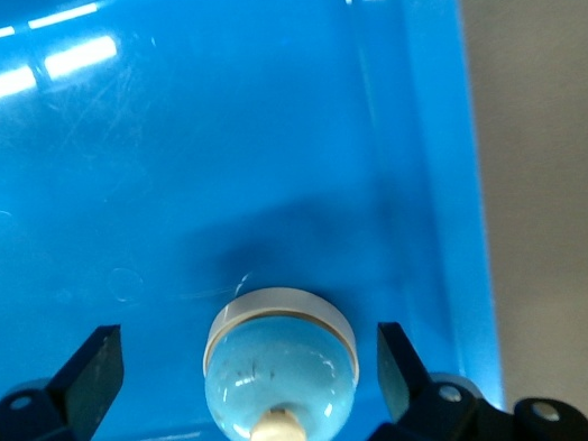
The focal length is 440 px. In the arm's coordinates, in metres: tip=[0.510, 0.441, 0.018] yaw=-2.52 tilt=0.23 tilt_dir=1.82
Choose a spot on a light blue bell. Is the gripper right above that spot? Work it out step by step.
Light blue bell: pixel (279, 363)
Spot straight below the gripper: (248, 331)
Gap right in the picture ≈ 0.013 m
Gap up in the picture ≈ -0.004 m
Picture right, in the arm's axes = (cos(yaw), sin(yaw)) = (cos(-2.52), sin(-2.52)) = (-0.813, -0.582)
Picture up, in the arm's axes = (-sin(yaw), cos(yaw)) = (0.582, -0.813)
Move = gap right * picture right + gap up * picture up = 0.013 * (-0.813, -0.582) + (-0.004) * (0.582, -0.813) = (-0.013, -0.004) m
Target = tip + move = (0.510, 0.441) + (-0.013, -0.004) = (0.497, 0.437) m
Distance to move = sqrt((-0.013)^2 + (-0.004)^2) = 0.014 m
Lined up (within 0.02 m)? 0.014 < 0.02, so yes
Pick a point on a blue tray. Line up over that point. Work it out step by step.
Blue tray: pixel (428, 127)
Spot straight below the gripper: (248, 331)
Gap right in the picture ≈ 0.055 m
Gap up in the picture ≈ 0.081 m
Picture right, in the arm's axes = (cos(yaw), sin(yaw)) = (cos(-2.52), sin(-2.52)) = (-0.813, -0.582)
Picture up, in the arm's axes = (-sin(yaw), cos(yaw)) = (0.582, -0.813)
Move = gap right * picture right + gap up * picture up = 0.055 * (-0.813, -0.582) + 0.081 * (0.582, -0.813) = (0.002, -0.098) m
Target = tip + move = (0.510, 0.441) + (0.002, -0.098) = (0.512, 0.343) m
Distance to move = sqrt(0.002^2 + (-0.098)^2) = 0.098 m
Lined up before moving (within 0.02 m)? 0.098 >= 0.02, so no
